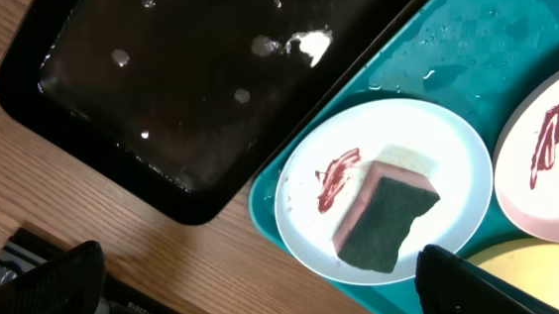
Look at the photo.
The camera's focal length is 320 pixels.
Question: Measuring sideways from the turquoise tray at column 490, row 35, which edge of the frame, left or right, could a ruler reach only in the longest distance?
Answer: Left

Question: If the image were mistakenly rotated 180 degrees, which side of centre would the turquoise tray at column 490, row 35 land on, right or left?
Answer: Left

